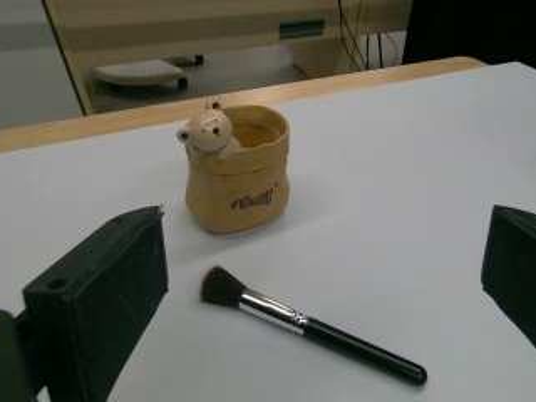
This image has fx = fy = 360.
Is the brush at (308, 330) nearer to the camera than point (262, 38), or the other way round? brush at (308, 330)
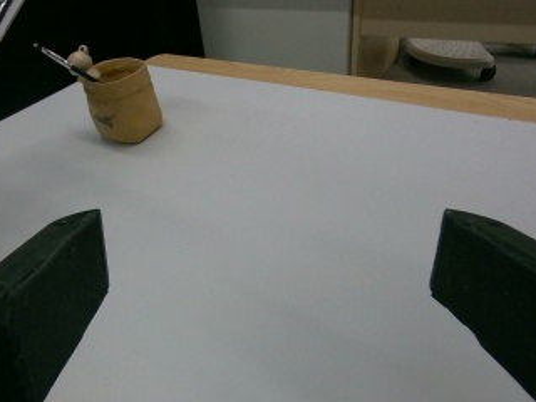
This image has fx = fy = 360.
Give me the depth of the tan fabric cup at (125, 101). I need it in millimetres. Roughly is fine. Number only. 379
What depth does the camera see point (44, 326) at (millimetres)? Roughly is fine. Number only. 63
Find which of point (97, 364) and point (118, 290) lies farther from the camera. point (118, 290)
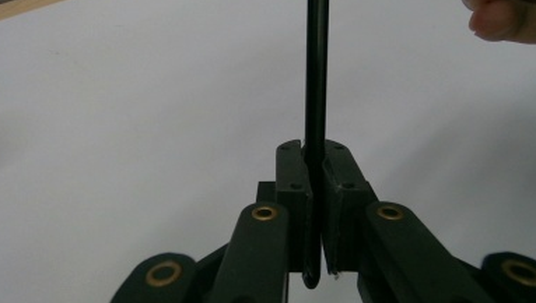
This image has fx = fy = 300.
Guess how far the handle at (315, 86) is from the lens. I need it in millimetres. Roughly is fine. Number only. 88
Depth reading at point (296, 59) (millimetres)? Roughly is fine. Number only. 264
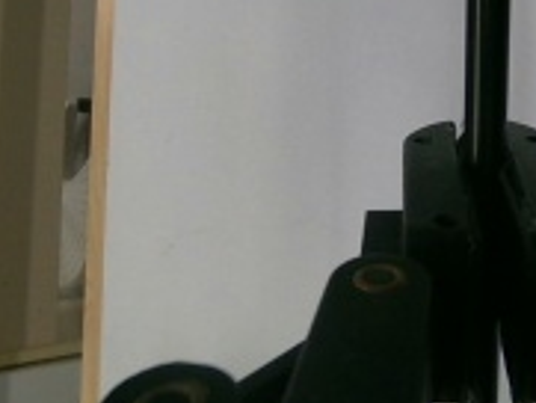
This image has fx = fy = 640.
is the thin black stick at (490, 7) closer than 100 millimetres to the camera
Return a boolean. true
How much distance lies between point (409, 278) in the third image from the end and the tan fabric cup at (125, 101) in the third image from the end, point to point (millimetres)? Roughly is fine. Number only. 322
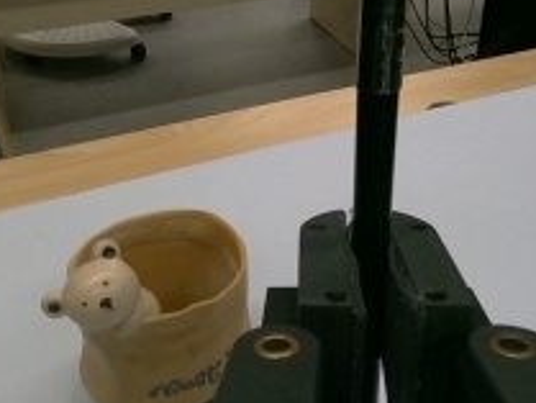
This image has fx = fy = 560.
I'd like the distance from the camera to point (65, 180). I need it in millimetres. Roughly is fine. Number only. 448
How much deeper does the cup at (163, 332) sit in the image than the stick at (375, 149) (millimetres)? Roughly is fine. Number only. 134
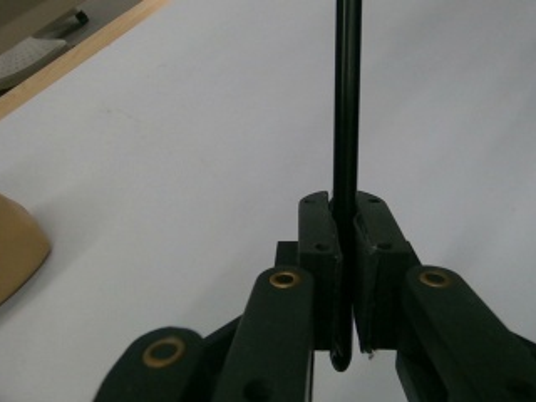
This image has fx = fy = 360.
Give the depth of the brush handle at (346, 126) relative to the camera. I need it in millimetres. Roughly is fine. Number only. 84
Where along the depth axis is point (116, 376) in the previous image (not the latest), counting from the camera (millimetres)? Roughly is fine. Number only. 236
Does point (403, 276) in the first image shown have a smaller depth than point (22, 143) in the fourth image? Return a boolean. true
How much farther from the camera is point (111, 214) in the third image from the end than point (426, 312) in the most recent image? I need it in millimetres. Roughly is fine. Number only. 398
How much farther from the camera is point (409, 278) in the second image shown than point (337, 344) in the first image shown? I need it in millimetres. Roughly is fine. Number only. 35
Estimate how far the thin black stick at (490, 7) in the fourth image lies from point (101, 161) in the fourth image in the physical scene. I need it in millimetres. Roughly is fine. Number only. 480
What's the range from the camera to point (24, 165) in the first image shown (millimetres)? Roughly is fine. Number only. 361
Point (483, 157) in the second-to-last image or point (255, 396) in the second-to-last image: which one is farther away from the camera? point (483, 157) in the second-to-last image
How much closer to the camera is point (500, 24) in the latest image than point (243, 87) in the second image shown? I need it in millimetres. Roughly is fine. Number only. 267
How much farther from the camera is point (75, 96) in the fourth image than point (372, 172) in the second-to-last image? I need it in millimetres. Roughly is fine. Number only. 2121
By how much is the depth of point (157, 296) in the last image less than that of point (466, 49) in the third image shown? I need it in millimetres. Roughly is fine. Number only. 59
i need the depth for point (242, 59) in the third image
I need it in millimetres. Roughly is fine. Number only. 268
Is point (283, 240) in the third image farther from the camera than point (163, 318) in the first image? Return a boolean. false
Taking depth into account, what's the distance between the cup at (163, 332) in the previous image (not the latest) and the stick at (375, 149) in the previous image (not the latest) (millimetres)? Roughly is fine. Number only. 158
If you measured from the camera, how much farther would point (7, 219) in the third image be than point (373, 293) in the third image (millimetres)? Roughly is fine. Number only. 117
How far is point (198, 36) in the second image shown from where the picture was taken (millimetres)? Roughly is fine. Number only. 1669
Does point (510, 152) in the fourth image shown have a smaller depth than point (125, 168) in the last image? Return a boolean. true
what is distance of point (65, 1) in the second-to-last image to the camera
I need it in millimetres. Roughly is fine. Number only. 1338
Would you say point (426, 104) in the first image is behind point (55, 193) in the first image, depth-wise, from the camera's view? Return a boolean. true
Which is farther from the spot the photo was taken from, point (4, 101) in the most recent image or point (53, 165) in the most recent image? point (4, 101) in the most recent image
